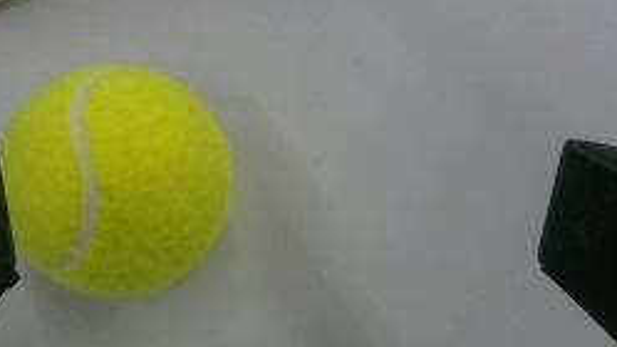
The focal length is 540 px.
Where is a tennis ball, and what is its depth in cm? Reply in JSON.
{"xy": [115, 154], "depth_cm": 12.9}
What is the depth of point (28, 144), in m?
0.134
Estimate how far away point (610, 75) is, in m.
0.206
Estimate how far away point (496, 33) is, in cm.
21.7
